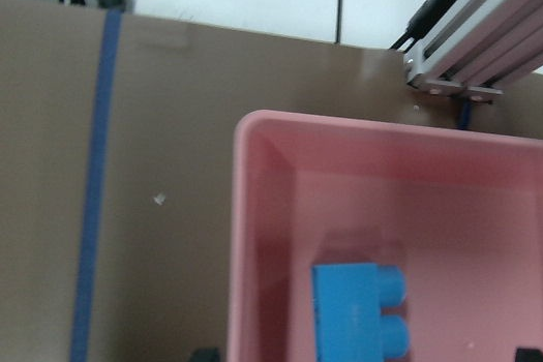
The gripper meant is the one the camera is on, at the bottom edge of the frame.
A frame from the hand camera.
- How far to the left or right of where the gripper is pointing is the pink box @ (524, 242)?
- 12.8 centimeters to the right.
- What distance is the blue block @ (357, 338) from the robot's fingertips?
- 13.4 centimeters.
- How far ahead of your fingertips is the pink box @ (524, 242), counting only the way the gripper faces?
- 19.6 centimeters.
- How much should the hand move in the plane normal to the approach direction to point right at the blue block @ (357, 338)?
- 0.1 centimeters to the right and 5.1 centimeters down.
